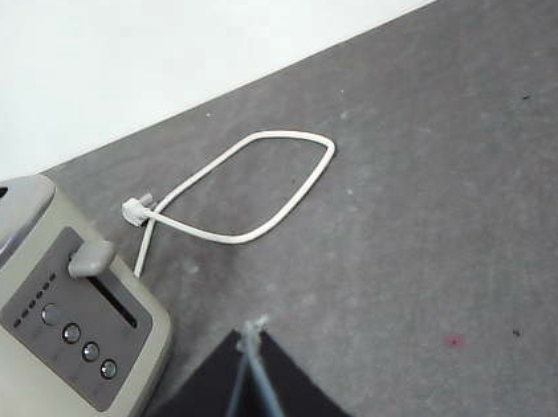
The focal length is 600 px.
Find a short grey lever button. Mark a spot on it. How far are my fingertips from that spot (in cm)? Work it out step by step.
Where the fingertips would meet: at (257, 341), depth: about 13.4 cm
Short grey lever button: at (92, 258), depth: about 38.8 cm
Ahead = object depth - fingertip depth = 38.8 - 13.4 = 25.4 cm
Right of the fingertips: about -10.8 cm
Down from the fingertips: about -0.4 cm
Distance = sqrt(ahead^2 + right^2 + down^2) = sqrt(25.4^2 + (-10.8)^2 + (-0.4)^2) = 27.6 cm
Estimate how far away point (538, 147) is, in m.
0.466
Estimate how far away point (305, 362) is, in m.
0.421
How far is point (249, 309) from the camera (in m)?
0.490
